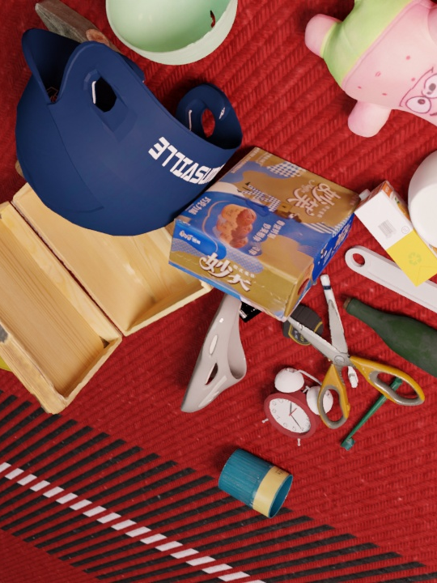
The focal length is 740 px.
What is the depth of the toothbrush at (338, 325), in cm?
104.9
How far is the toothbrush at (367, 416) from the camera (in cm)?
111.0
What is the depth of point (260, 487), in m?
1.258
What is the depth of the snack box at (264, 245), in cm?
88.3
